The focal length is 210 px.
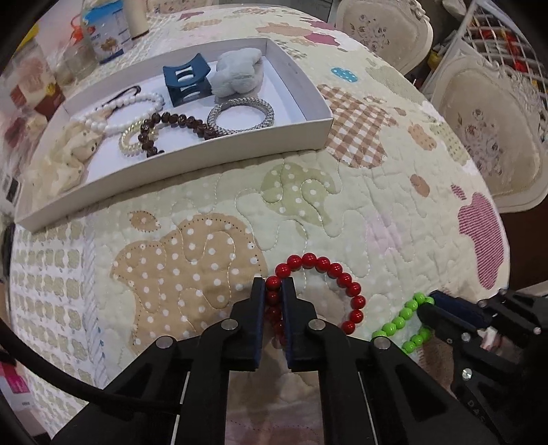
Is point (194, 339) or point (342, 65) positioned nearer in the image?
point (194, 339)

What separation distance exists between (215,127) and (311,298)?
15.2cm

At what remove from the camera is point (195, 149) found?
125mm

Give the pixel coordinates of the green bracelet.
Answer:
[397, 323]

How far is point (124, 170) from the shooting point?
11.5 centimetres

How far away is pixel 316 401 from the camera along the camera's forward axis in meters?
0.103

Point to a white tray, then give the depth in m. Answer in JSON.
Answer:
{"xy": [205, 164], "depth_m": 0.145}

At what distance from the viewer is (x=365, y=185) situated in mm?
161

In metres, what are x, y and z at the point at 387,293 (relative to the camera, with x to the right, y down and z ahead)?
(0.082, 0.046, 0.132)

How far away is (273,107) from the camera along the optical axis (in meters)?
0.182

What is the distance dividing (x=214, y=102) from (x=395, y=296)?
23.6cm

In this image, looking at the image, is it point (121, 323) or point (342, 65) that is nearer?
point (121, 323)

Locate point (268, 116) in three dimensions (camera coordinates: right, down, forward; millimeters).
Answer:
(-5, -100, 166)

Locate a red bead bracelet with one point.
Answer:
(328, 267)

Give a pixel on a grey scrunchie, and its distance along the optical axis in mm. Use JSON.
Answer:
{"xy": [239, 75], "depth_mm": 152}

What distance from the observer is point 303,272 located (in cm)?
13.3

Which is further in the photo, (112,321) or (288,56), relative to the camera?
(288,56)

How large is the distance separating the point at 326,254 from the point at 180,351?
0.107m

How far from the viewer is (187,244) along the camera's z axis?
0.435ft

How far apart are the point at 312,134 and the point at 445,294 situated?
0.539ft

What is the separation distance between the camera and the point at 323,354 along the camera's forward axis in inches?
2.55
